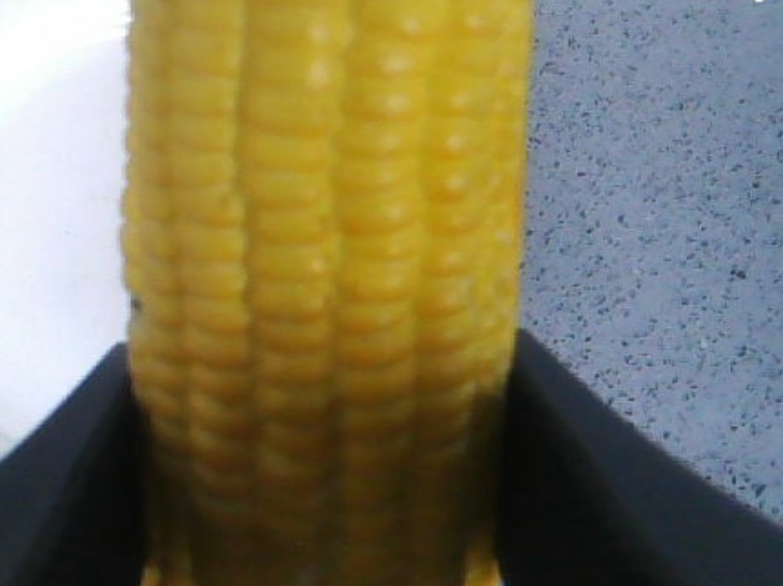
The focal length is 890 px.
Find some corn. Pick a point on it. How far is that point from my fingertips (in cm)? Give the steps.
Where the fingertips would meet: pixel (319, 394), depth ~ 12.0 cm
Corn: pixel (331, 40), depth ~ 8.6 cm
Ahead = object depth - fingertip depth = 8.6 - 12.0 = -3.4 cm
Right of the fingertips ~ 0.1 cm
Down from the fingertips ~ -4.3 cm
Straight-line distance = sqrt(ahead**2 + right**2 + down**2) = sqrt((-3.4)**2 + 0.1**2 + (-4.3)**2) = 5.5 cm
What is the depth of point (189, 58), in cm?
8.9
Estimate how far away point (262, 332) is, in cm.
9.2
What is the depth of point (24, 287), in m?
0.305
